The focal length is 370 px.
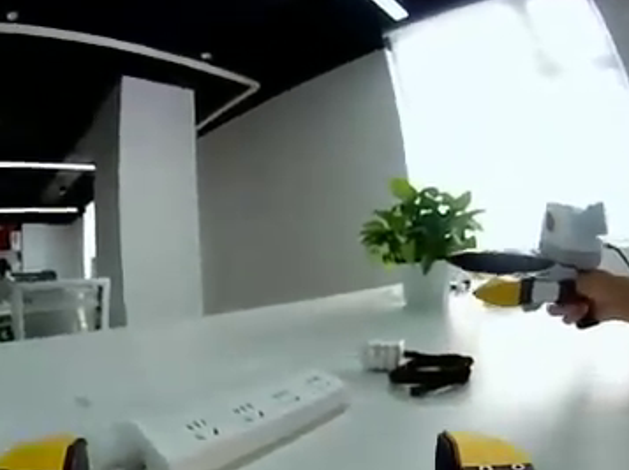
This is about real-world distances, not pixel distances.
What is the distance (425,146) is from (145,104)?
7.231 feet

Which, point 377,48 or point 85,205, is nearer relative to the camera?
point 377,48

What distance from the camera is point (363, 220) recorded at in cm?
268.1

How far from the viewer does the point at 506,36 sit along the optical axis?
2.055 m

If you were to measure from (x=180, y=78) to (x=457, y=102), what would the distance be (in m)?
2.267

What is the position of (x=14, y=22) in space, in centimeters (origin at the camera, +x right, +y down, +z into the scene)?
(-189.2, -153.4, 157.7)

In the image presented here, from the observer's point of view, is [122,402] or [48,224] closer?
[122,402]

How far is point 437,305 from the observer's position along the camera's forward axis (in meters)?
0.964

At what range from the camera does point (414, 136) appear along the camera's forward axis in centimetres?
256.1

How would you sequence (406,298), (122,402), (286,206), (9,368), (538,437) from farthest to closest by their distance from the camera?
(286,206), (406,298), (9,368), (122,402), (538,437)

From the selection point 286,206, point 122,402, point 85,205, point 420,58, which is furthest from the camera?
point 85,205

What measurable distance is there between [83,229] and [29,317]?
362.4 centimetres

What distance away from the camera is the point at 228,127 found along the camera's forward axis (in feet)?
11.644

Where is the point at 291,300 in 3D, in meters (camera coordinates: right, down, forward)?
(-0.186, 0.539, 3.052)

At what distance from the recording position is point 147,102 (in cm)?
272.0

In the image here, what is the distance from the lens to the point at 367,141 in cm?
267.5

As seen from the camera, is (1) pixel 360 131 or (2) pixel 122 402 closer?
(2) pixel 122 402

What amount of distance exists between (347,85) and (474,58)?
101.6 cm

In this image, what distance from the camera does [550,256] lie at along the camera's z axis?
1.206 ft

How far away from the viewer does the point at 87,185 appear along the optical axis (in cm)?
412.8

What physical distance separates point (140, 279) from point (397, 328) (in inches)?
95.33

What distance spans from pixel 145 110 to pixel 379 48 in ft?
6.317

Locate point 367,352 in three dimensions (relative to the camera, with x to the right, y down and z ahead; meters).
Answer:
(0.070, 0.148, 0.456)
